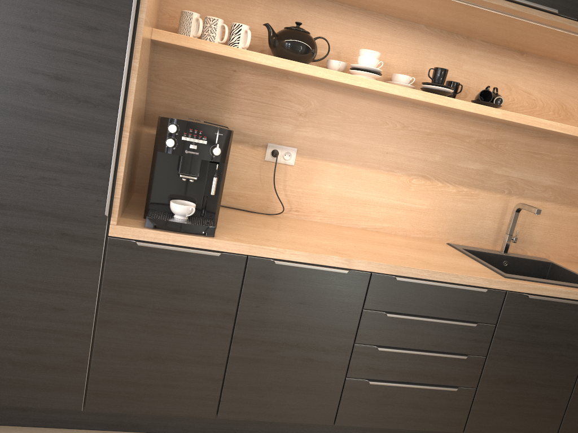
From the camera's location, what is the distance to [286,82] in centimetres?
232

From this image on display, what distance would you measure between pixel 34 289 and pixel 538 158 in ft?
8.10

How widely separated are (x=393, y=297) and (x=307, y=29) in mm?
1258

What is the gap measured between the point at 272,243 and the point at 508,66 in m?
1.56

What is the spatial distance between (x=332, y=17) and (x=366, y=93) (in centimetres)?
38

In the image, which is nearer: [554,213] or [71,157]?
[71,157]

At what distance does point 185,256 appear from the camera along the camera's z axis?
1.82 metres

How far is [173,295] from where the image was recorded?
1841mm

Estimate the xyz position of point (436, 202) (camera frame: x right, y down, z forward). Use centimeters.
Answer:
(77, -7, 262)

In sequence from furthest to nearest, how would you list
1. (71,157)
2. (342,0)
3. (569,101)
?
(569,101), (342,0), (71,157)

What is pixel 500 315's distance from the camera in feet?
7.04

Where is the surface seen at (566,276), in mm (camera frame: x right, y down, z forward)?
(1429, 310, 2579)

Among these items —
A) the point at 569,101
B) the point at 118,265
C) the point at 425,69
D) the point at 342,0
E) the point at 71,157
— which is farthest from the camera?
the point at 569,101

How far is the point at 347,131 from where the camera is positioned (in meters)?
2.43

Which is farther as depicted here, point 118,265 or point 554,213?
point 554,213

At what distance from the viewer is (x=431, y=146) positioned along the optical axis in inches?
99.8

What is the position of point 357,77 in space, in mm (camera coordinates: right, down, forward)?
(288, -590, 2122)

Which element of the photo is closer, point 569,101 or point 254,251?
point 254,251

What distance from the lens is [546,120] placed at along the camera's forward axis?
7.68 feet

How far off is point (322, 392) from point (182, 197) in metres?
0.98

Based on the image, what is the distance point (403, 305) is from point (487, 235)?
3.13ft

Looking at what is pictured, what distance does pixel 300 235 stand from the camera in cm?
215

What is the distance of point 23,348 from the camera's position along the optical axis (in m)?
1.78
